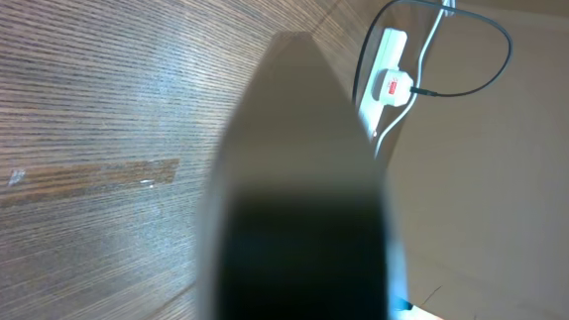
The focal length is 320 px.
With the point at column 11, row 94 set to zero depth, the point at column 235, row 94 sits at 110 millimeters.
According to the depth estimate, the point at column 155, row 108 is 183 millimeters from the camera.
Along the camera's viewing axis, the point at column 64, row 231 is 164 millimeters out.
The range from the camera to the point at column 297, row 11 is 264 millimeters.
